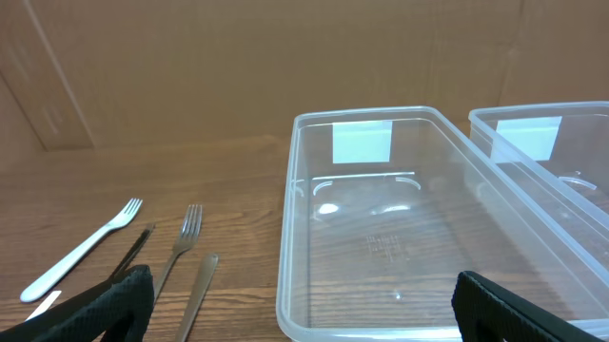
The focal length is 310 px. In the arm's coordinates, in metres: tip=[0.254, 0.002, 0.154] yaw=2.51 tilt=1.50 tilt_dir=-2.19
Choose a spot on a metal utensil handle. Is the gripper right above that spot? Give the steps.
Metal utensil handle: pixel (210, 260)
Where the gripper would land: below the picture
Offset right in the picture ≈ -0.112 m
Offset up in the picture ≈ 0.172 m
Picture right, in the arm's axes = (cos(yaw), sin(yaw)) = (cos(2.51), sin(2.51)) = (-0.807, 0.590)
Picture up, in the arm's axes = (-sin(yaw), cos(yaw)) = (-0.590, -0.807)
Move = offset right × picture right + offset up × picture up = -0.112 × (-0.807, 0.590) + 0.172 × (-0.590, -0.807) = (-0.011, -0.205) m
Target = tip + move = (0.254, 0.002) + (-0.011, -0.205) = (0.243, -0.203) m
Distance to move = √((-0.011)² + (-0.205)²) = 0.205 m
Lined up (within 0.02 m)? 0.205 ≥ 0.02, so no
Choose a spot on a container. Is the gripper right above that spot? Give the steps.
Container: pixel (409, 213)
Where the gripper would land: below the picture
Offset right in the picture ≈ 0.117 m
Offset up in the picture ≈ 0.237 m
Picture right, in the arm's axes = (cos(yaw), sin(yaw)) = (cos(2.51), sin(2.51)) = (-0.807, 0.590)
Picture up, in the arm's axes = (-sin(yaw), cos(yaw)) = (-0.590, -0.807)
Move = offset right × picture right + offset up × picture up = 0.117 × (-0.807, 0.590) + 0.237 × (-0.590, -0.807) = (-0.234, -0.122) m
Target = tip + move = (0.254, 0.002) + (-0.234, -0.122) = (0.020, -0.120) m
Distance to move = √((-0.234)² + (-0.122)²) = 0.264 m
Lined up (within 0.02 m)? 0.264 ≥ 0.02, so no
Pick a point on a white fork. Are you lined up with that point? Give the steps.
White fork: pixel (58, 271)
Where the gripper would land: below the picture
Offset right in the picture ≈ -0.271 m
Offset up in the picture ≈ 0.159 m
Picture right, in the arm's axes = (cos(yaw), sin(yaw)) = (cos(2.51), sin(2.51)) = (-0.807, 0.590)
Picture up, in the arm's axes = (-sin(yaw), cos(yaw)) = (-0.590, -0.807)
Move = offset right × picture right + offset up × picture up = -0.271 × (-0.807, 0.590) + 0.159 × (-0.590, -0.807) = (0.125, -0.288) m
Target = tip + move = (0.254, 0.002) + (0.125, -0.288) = (0.379, -0.286) m
Distance to move = √(0.125² + (-0.288)²) = 0.314 m
Lined up (within 0.02 m)? 0.314 ≥ 0.02, so no
